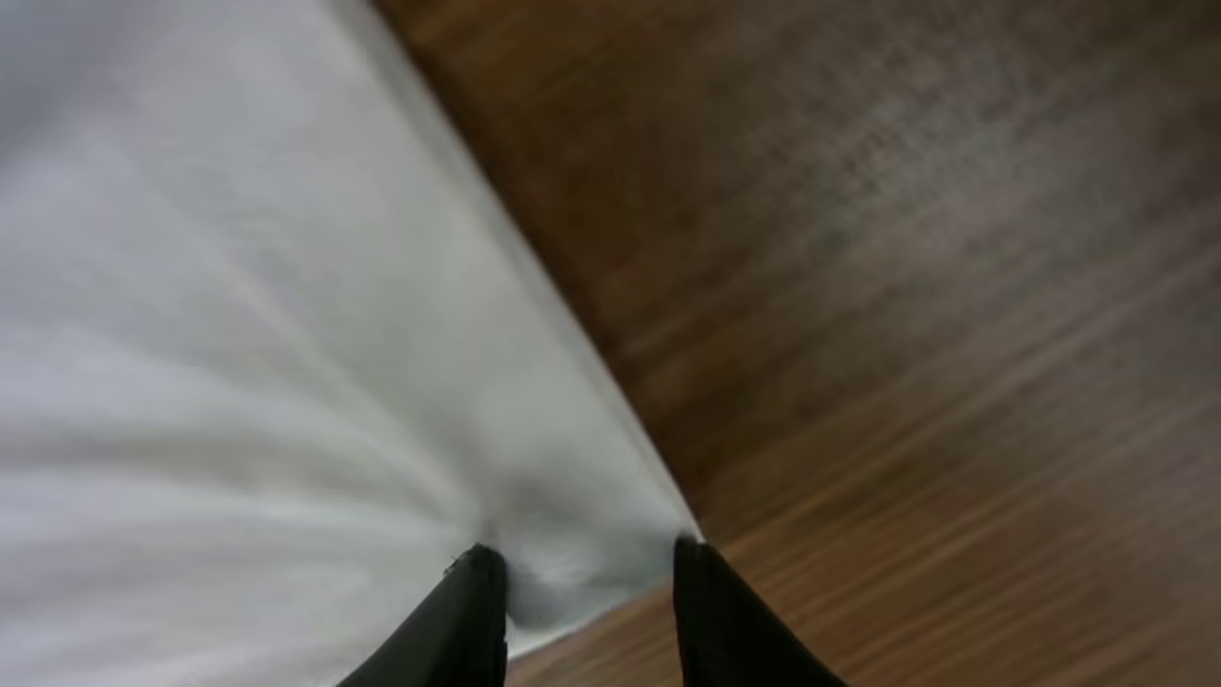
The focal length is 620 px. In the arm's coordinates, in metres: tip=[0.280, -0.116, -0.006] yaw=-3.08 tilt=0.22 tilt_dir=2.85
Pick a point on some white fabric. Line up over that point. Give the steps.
White fabric: at (311, 403)
Spot straight below the gripper: (595, 537)
Error right in the image: about -0.036 m
Error up in the image: about 0.031 m
Image right, in the arm's axes = (cos(yaw), sin(yaw)) = (cos(-3.08), sin(-3.08)) = (-0.998, -0.062)
Image up, in the arm's axes = (-sin(yaw), cos(yaw)) = (0.062, -0.998)
Move = error right * image right + error up * image up = -0.036 * (-0.998, -0.062) + 0.031 * (0.062, -0.998) = (0.038, -0.029) m
Target = tip + move = (0.280, -0.116) + (0.038, -0.029) = (0.318, -0.145) m
Distance to move = sqrt(0.038^2 + (-0.029)^2) = 0.048 m
Lined up to begin with (within 0.02 m)? 0.048 >= 0.02, so no
